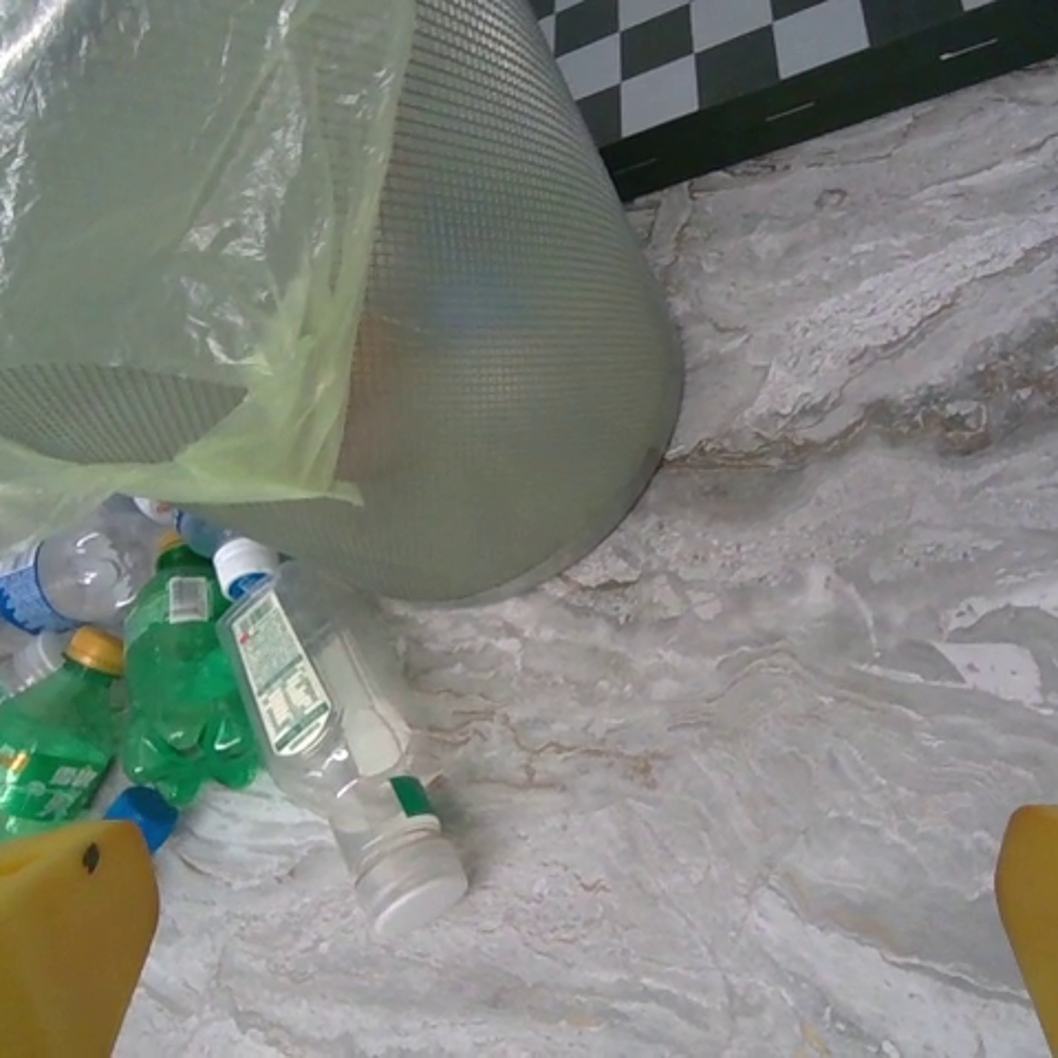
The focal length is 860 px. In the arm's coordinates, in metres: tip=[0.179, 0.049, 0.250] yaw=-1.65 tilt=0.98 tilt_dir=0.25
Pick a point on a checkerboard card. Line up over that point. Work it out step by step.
Checkerboard card: pixel (649, 67)
Spot straight below the gripper: (887, 921)
Gap right in the image: about -0.041 m
Gap up in the image: about 0.399 m
Image right, in the arm's axes = (cos(yaw), sin(yaw)) = (cos(-1.65), sin(-1.65)) = (-0.079, -0.997)
Image up, in the arm's axes = (-sin(yaw), cos(yaw)) = (0.997, -0.079)
Move = gap right * image right + gap up * image up = -0.041 * (-0.079, -0.997) + 0.399 * (0.997, -0.079) = (0.401, 0.009) m
Goal = tip + move = (0.179, 0.049) + (0.401, 0.009) = (0.580, 0.058) m
Distance to move = sqrt(0.401^2 + 0.009^2) = 0.401 m
Lined up before the move (within 0.02 m)? 0.401 >= 0.02, so no
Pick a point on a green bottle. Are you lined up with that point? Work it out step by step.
Green bottle: pixel (31, 772)
Spot straight below the gripper: (887, 921)
Gap right in the image: about -0.390 m
Gap up in the image: about 0.078 m
Image right, in the arm's axes = (cos(yaw), sin(yaw)) = (cos(-1.65), sin(-1.65)) = (-0.079, -0.997)
Image up, in the arm's axes = (-sin(yaw), cos(yaw)) = (0.997, -0.079)
Move = gap right * image right + gap up * image up = -0.390 * (-0.079, -0.997) + 0.078 * (0.997, -0.079) = (0.109, 0.383) m
Goal = tip + move = (0.179, 0.049) + (0.109, 0.383) = (0.288, 0.432) m
Distance to move = sqrt(0.109^2 + 0.383^2) = 0.398 m
Lined up (within 0.02 m)? 0.398 >= 0.02, so no
